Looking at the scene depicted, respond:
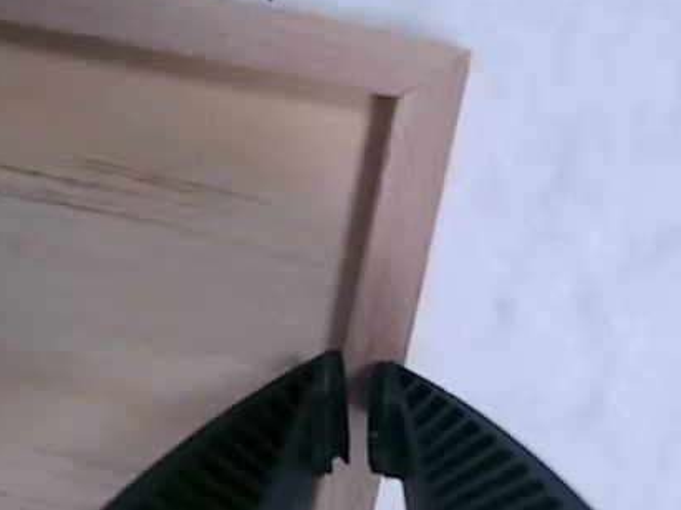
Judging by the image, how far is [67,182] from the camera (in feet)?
0.450

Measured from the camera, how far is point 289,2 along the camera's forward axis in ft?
0.425

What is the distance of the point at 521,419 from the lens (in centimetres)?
14.5

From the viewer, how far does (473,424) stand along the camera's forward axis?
11.0 centimetres

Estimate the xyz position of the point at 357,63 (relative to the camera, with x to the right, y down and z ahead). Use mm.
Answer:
(3, -33, 129)

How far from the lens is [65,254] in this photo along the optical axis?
0.464 feet

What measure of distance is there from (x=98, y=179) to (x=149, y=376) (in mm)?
39

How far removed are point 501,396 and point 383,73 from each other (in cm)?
6.5

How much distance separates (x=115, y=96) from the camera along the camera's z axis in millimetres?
132

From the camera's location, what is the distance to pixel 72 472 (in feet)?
0.494

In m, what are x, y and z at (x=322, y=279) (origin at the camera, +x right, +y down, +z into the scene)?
(-0.003, 0.004, 0.139)

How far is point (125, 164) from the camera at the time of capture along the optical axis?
0.136 metres

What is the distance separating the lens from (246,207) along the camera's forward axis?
0.449 feet

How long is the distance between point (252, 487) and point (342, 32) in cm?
7.5

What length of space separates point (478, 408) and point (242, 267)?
2.09 inches

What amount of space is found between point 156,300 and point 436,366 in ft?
0.179

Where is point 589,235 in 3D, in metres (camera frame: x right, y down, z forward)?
(0.047, -0.004, 0.138)

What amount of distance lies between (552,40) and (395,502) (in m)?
0.093
